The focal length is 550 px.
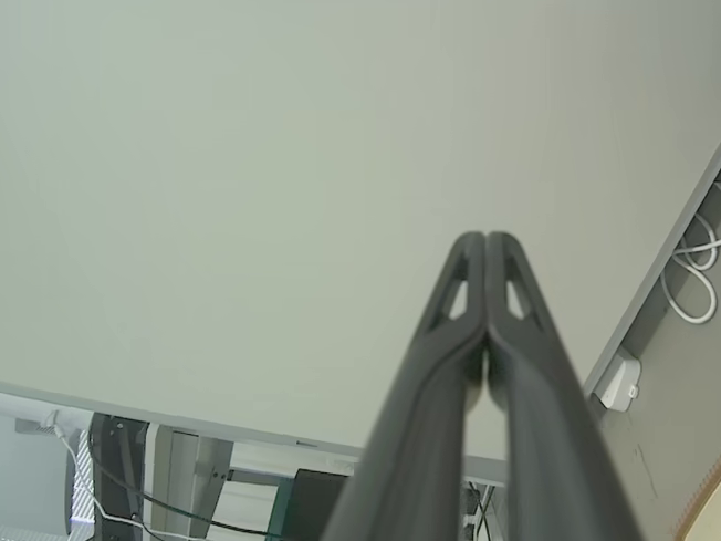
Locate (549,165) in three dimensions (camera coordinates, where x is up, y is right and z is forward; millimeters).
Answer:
(134, 237, 654)

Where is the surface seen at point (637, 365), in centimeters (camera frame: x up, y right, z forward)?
(-16.3, 45.2, 83.5)

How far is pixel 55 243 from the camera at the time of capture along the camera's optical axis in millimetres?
794

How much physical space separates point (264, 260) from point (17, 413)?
491mm

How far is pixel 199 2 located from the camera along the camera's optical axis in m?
0.603

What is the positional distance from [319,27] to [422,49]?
115 millimetres

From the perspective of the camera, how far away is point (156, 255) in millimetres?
789

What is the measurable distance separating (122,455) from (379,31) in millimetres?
824

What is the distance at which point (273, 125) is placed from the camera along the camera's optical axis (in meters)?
0.670

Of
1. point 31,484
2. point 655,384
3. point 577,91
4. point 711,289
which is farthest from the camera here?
point 31,484

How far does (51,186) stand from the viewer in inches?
29.48

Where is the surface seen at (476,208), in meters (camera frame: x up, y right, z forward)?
(0.081, 0.150, 0.700)

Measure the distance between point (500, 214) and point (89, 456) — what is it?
0.776 m

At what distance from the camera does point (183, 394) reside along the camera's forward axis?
0.927 meters

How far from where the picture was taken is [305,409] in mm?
930

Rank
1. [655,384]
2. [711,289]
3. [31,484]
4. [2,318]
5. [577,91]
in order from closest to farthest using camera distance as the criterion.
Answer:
1. [577,91]
2. [711,289]
3. [655,384]
4. [2,318]
5. [31,484]

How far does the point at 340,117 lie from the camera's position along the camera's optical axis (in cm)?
65.3

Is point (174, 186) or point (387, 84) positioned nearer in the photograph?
point (387, 84)

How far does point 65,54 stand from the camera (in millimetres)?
654

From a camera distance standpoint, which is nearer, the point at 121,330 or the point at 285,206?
the point at 285,206

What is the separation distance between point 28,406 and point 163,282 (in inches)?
13.23

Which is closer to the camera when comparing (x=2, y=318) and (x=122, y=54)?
(x=122, y=54)

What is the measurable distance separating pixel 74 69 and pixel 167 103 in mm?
101
